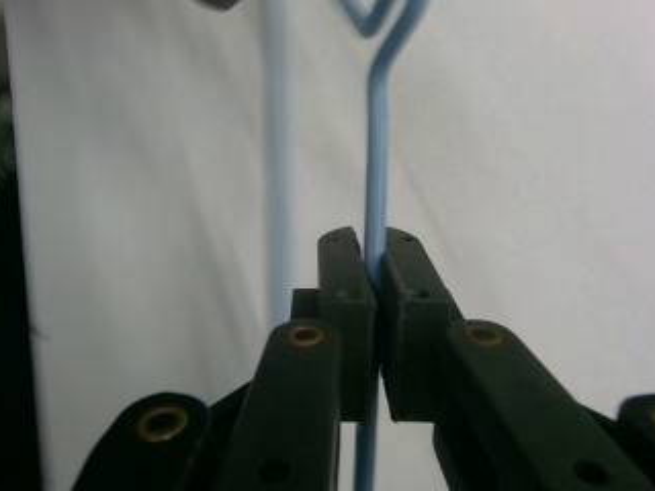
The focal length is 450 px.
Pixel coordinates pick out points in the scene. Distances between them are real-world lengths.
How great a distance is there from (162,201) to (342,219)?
2.90 inches

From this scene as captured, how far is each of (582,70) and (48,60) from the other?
0.281 metres

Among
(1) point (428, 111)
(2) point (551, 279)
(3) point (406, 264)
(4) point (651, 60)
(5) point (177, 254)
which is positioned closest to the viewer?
(3) point (406, 264)

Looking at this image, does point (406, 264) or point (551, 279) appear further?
point (551, 279)

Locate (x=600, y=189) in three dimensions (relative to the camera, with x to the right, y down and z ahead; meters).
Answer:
(0.141, -0.029, 0.231)

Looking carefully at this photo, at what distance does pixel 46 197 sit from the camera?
166 mm

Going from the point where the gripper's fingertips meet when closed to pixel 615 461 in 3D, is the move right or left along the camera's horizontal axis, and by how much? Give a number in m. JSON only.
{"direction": "right", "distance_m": 0.024}

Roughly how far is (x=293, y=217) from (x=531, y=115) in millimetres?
147

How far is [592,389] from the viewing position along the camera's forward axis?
0.187 metres

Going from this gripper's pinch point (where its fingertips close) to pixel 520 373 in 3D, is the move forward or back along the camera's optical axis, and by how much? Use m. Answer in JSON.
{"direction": "back", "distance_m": 0.048}

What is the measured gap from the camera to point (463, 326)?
0.076 m

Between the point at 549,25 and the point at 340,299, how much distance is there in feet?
0.901

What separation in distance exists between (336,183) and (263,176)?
1.27 inches

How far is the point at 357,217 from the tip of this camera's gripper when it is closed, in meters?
0.082

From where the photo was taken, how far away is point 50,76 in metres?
0.185

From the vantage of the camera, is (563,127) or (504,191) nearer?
(504,191)

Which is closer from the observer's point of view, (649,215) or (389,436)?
(389,436)

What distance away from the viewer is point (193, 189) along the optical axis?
0.592ft

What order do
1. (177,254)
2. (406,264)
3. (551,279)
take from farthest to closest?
1. (551,279)
2. (177,254)
3. (406,264)

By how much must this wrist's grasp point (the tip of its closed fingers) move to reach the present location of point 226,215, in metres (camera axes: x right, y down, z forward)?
(-0.048, -0.018, 0.067)

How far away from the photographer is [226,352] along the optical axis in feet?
0.525

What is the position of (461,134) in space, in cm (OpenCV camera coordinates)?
(6.7, -5.6, 22.3)

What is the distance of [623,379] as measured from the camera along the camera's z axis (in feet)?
0.630

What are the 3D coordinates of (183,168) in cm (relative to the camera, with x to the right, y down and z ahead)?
(-6.0, -3.2, 18.3)

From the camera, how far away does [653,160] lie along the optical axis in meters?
0.247

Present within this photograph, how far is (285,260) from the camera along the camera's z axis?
178mm

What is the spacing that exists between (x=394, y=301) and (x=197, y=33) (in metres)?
0.184
